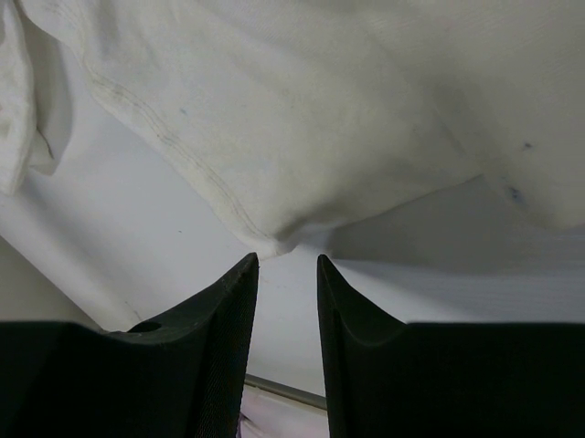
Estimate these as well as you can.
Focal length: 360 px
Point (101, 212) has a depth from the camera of 10.1 inches.
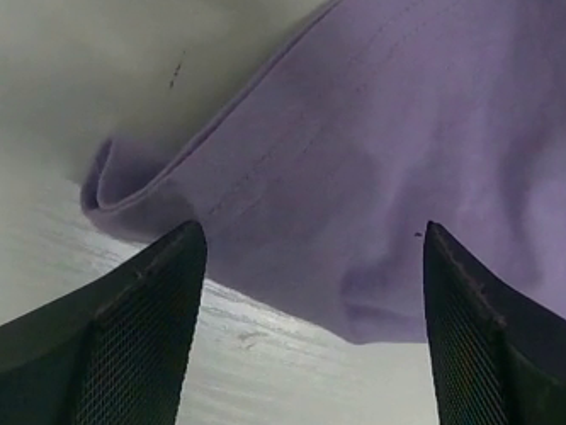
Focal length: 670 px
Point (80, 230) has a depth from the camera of 6.5 inches.
